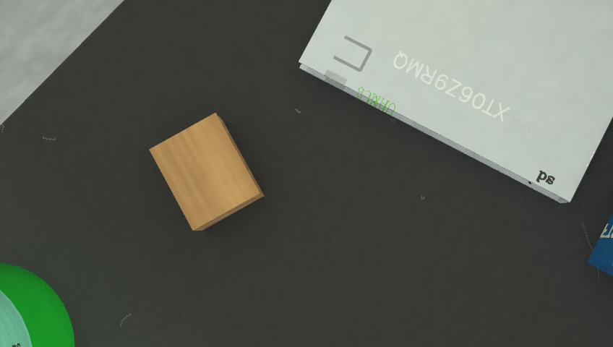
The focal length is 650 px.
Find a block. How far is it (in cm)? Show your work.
Pixel: (206, 173)
Edge pixels: (182, 130), (229, 215)
Apparent size = √((229 − 182)² + (215 − 130)²) = 97 px
Real size ≈ 4.0 cm
Distance from the camera = focal length × real size ÷ apparent size = 650 × 4.0 ÷ 97 = 26.8 cm
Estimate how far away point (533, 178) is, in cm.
27.2
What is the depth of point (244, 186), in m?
0.266
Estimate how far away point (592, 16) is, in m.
0.277
